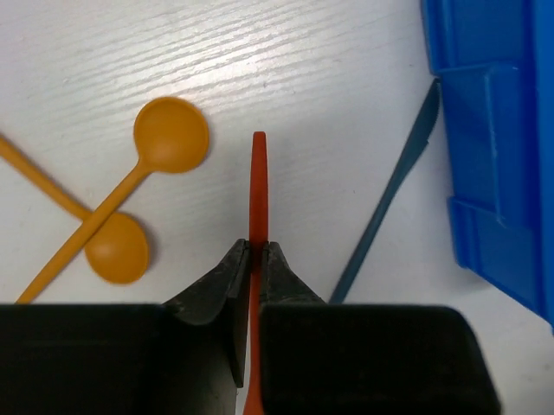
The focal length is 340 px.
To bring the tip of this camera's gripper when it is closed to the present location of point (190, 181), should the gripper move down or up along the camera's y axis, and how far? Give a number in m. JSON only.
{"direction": "up", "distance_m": 0.034}

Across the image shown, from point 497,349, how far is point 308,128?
9.16 inches

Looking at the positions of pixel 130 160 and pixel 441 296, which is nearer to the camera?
pixel 130 160

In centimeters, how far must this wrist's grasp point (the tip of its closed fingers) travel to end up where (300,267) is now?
8.6

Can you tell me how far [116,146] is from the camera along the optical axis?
195 mm

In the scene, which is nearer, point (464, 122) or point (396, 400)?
point (396, 400)

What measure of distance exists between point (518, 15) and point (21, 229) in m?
0.271

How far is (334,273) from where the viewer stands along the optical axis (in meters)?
0.232

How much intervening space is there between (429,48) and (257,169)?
0.135 meters

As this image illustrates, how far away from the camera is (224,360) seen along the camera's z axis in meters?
0.069

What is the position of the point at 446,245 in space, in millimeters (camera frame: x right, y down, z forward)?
(123, 24, 236)

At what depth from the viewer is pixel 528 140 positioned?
14.3cm

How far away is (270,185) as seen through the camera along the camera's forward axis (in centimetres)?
21.1

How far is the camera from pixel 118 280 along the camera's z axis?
204 mm

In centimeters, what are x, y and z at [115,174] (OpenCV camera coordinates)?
(-9.1, -2.2, 19.9)

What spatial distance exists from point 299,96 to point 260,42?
37 millimetres

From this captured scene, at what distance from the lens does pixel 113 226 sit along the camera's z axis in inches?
7.89

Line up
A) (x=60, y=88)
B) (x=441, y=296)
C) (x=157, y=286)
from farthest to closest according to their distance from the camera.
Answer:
(x=441, y=296), (x=157, y=286), (x=60, y=88)

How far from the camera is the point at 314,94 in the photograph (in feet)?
0.653

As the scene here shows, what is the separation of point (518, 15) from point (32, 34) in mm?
226

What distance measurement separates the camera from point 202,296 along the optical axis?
0.280 ft

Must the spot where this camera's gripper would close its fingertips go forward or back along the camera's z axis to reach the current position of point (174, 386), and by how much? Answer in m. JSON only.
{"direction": "back", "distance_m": 0.102}

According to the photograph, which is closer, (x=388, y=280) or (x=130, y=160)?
(x=130, y=160)

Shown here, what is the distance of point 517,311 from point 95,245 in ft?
1.001

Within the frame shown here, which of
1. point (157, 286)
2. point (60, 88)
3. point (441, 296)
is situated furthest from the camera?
point (441, 296)

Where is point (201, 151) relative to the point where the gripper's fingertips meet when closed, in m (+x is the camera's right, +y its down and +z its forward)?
(-0.033, -0.050, 0.041)

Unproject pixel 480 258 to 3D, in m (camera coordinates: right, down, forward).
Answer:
(0.133, 0.030, 0.213)
